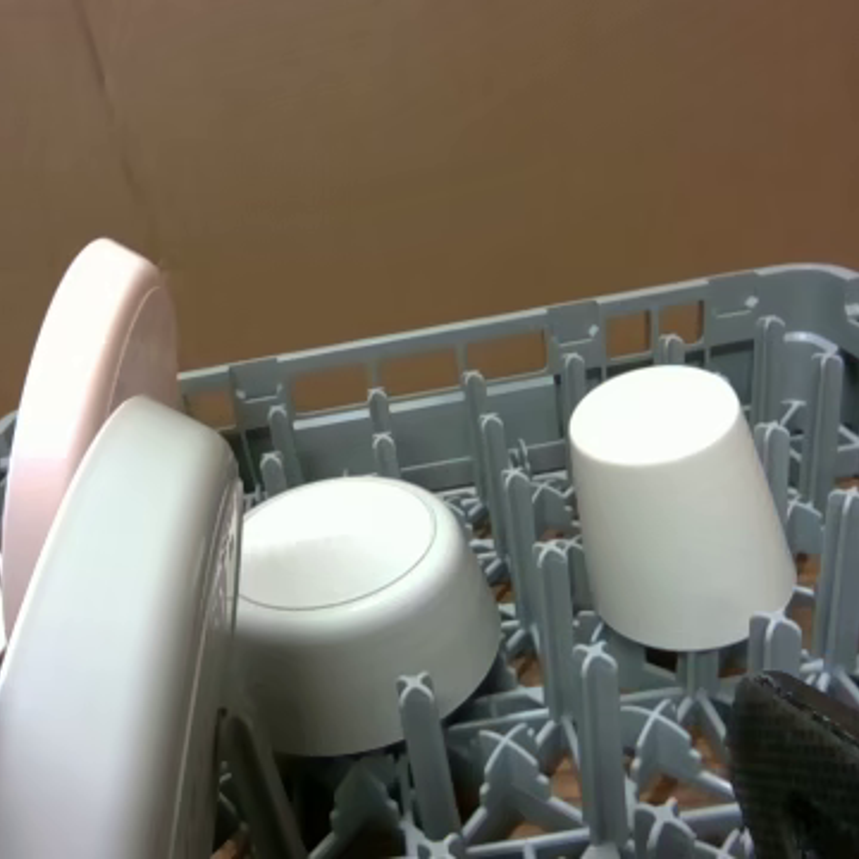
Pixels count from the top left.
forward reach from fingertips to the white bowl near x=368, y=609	13 cm
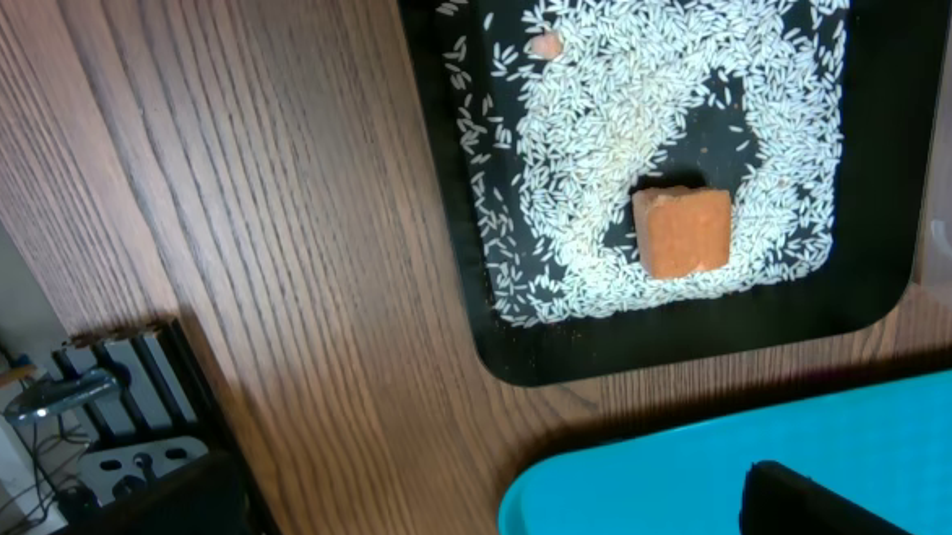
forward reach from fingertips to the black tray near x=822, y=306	16 cm
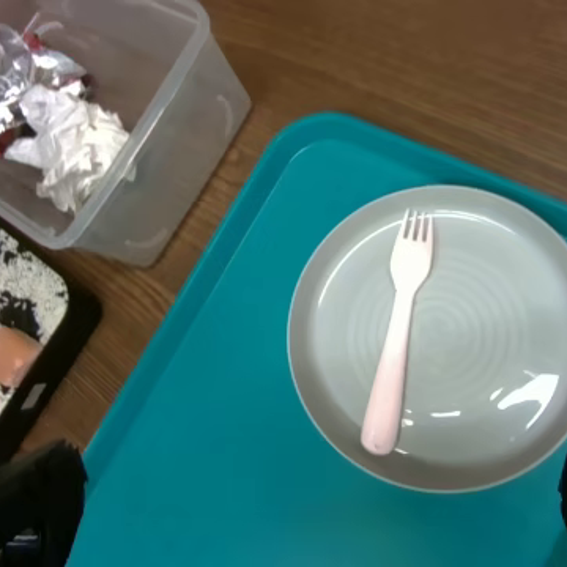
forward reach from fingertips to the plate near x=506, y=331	20 cm
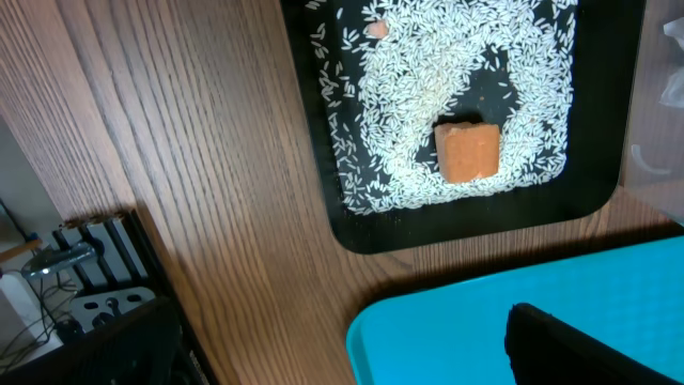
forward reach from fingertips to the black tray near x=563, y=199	16 cm
